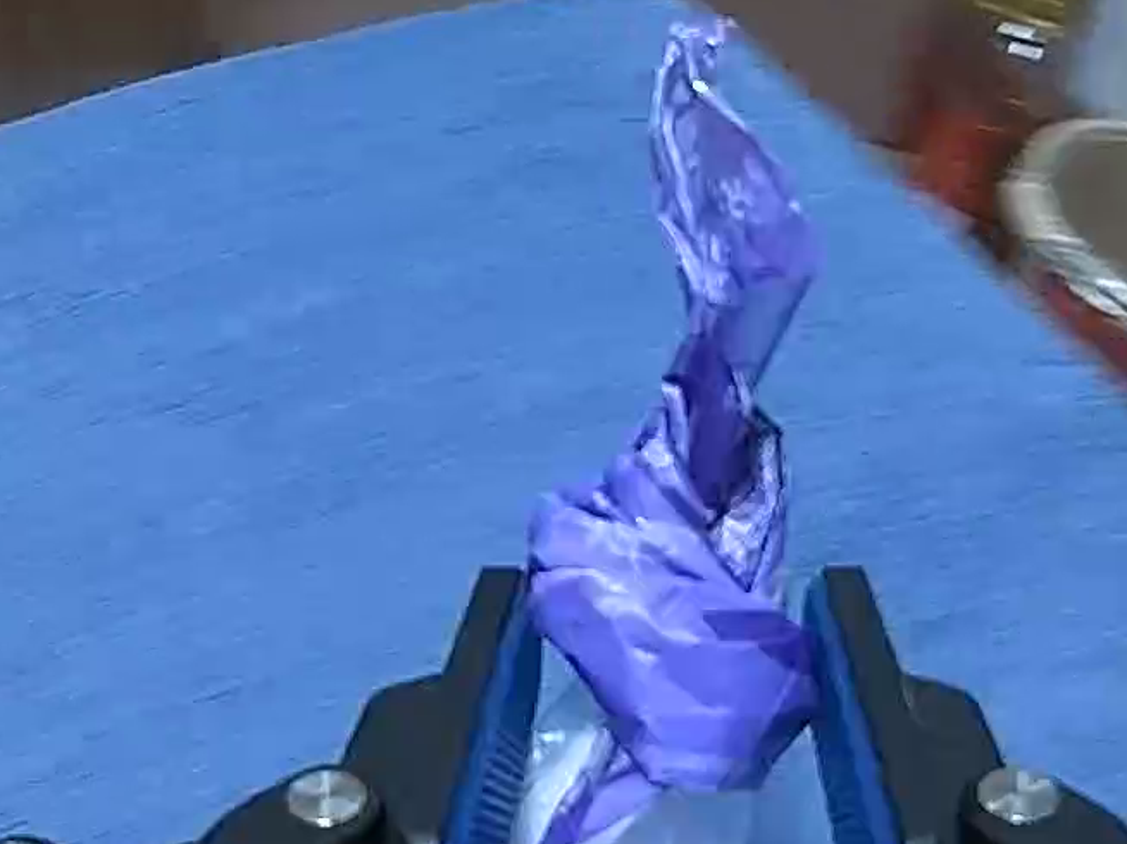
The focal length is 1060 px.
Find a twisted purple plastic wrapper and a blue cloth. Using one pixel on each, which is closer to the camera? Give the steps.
Twisted purple plastic wrapper: pixel (655, 562), depth: about 10.8 cm
Blue cloth: pixel (33, 477), depth: about 24.6 cm
Compare the depths: 10.8 < 24.6
Closer to the camera: twisted purple plastic wrapper
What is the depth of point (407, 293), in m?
0.31
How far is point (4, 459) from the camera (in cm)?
24.8
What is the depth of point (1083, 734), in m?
0.23
